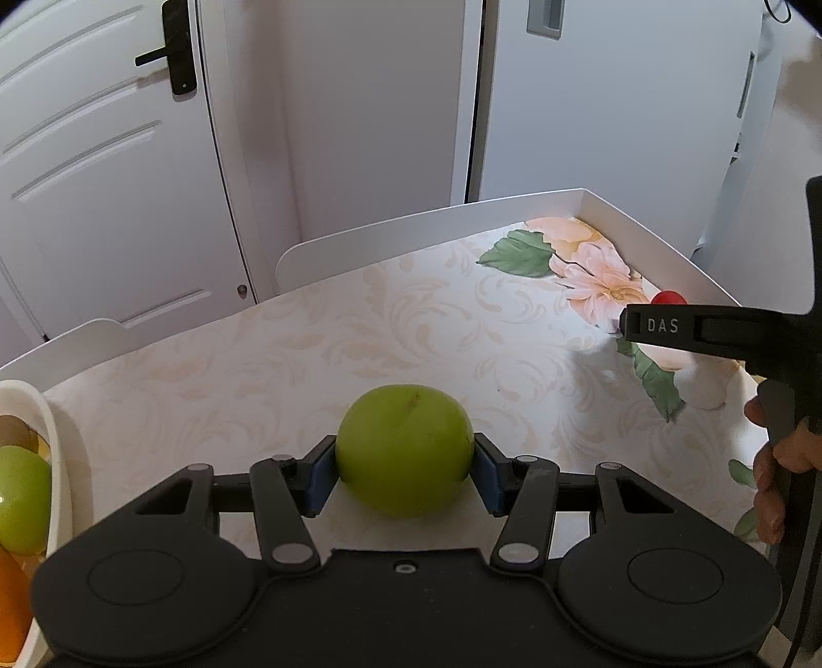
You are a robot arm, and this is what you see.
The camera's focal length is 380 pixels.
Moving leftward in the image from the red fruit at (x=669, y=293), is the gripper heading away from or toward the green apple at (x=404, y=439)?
Toward.

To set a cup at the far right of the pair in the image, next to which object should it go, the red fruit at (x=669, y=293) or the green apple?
The red fruit.

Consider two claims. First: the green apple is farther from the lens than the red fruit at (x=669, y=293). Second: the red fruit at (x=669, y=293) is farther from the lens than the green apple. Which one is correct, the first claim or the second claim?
The second claim.

